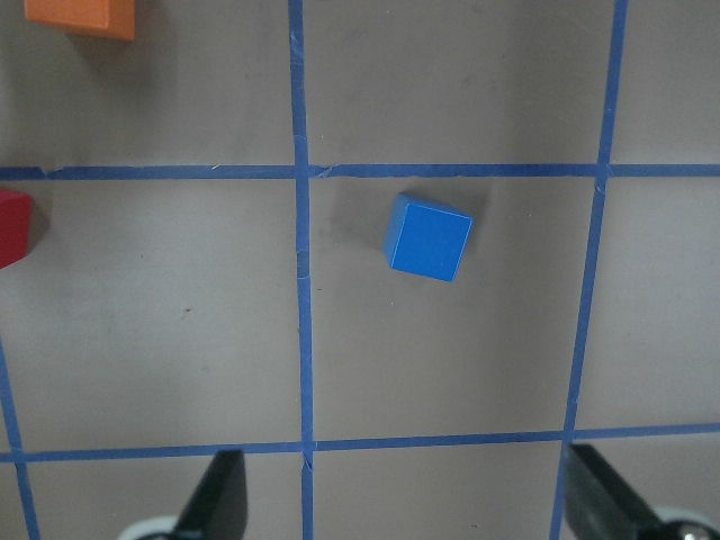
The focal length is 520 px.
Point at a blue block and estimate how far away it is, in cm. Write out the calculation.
Location: (429, 233)
Edge pixels: (389, 229), (464, 248)
Span in pixels = √((464 − 389)² + (248 − 229)²) = 77 px
Real span ≈ 5.7 cm
Depth = focal length × real span ÷ span in pixels = 520 × 5.7 ÷ 77 = 38.5 cm
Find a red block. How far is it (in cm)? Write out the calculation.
Location: (16, 205)
Edge pixels: (16, 192), (16, 260)
Span in pixels = 260 − 192 = 68 px
Real span ≈ 5.0 cm
Depth = focal length × real span ÷ span in pixels = 520 × 5.0 ÷ 68 = 38.2 cm
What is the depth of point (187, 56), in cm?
36.9
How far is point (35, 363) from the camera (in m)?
0.42
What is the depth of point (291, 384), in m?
0.44
